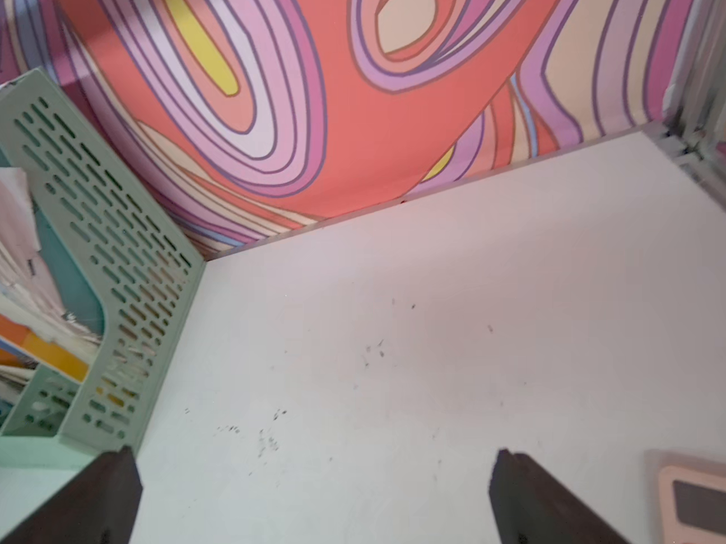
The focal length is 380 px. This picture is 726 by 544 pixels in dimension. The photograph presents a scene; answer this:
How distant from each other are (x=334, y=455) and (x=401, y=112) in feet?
1.076

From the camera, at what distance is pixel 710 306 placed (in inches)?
12.33

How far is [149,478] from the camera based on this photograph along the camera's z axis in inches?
13.74

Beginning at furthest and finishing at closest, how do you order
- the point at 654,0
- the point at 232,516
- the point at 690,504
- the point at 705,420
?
the point at 654,0
the point at 232,516
the point at 705,420
the point at 690,504

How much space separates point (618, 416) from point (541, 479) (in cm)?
24.9

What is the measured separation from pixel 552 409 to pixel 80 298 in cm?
41.5

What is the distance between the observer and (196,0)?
0.326 meters

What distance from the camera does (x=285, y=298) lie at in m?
0.437

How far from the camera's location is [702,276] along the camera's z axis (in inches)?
12.92

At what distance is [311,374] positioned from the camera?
14.53 inches

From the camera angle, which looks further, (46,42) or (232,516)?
(46,42)

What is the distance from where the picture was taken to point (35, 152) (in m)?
0.299

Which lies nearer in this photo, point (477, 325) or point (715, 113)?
point (477, 325)

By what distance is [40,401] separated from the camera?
35.1 cm

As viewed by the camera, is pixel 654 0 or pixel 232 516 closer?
pixel 232 516

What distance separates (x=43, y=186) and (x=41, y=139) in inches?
1.61

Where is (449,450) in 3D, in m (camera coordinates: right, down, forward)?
(0.063, 0.126, 0.299)

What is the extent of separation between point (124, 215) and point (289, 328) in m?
0.215

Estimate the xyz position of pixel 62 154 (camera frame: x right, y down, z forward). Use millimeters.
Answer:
(-285, -104, 323)

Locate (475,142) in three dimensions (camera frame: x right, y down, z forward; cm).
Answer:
(12.7, -14.0, 45.0)

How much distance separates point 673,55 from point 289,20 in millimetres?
377

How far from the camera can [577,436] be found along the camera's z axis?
285 millimetres

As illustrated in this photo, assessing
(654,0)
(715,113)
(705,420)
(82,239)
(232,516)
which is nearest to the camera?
(705,420)
